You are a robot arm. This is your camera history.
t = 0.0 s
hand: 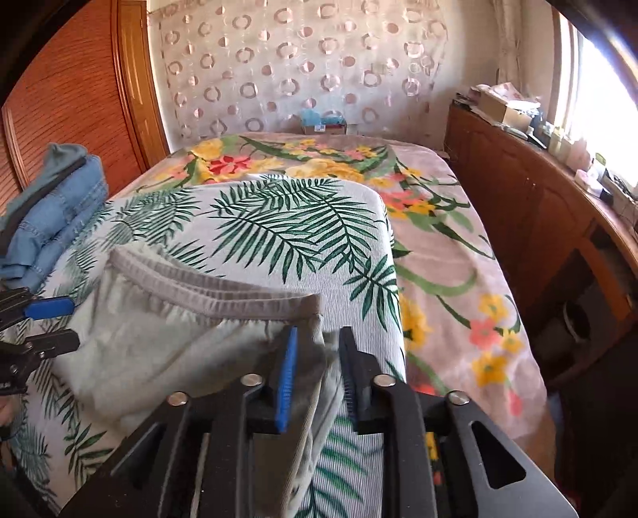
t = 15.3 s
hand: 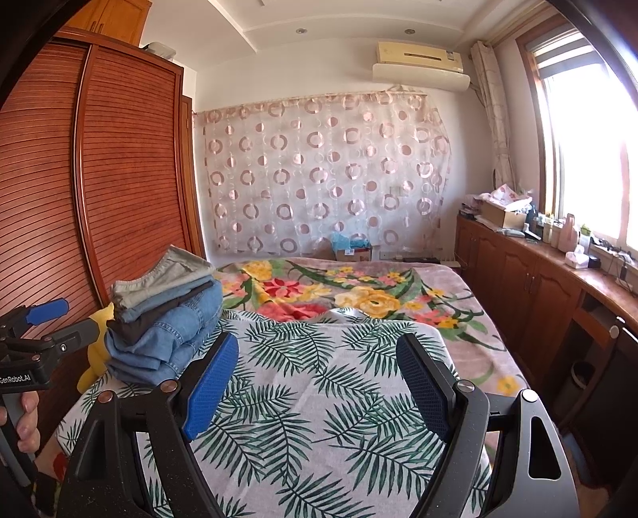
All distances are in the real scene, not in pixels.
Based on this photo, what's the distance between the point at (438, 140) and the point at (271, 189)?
Approximately 1.524 m.
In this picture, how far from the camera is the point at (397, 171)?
Estimated at 1.857 m.
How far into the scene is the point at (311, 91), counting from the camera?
Estimated at 1.712 m.
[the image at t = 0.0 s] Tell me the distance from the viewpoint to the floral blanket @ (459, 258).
Somewhere near 0.563 m.
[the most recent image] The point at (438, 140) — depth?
I'd estimate 1.702 m.
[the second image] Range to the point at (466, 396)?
0.065 m, roughly.
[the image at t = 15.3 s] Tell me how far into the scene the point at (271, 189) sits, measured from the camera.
Somewhere near 2.051 m.
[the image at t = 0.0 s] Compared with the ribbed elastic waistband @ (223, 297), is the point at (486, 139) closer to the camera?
No.
